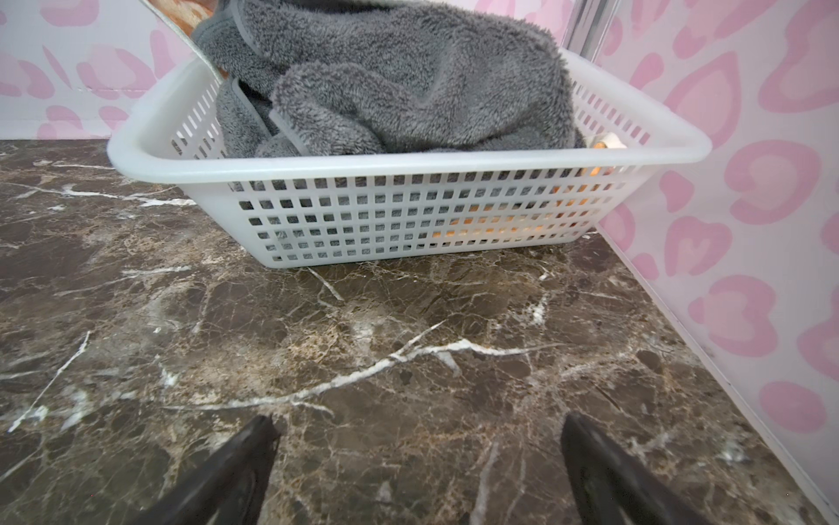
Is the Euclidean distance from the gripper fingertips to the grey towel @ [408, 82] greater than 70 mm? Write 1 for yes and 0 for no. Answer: 1
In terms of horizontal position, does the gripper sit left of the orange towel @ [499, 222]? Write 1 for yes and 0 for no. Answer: 1
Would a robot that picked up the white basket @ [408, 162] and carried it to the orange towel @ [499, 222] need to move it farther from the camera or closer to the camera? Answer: Farther
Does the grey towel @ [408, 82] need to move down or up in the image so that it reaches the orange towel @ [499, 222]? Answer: Down
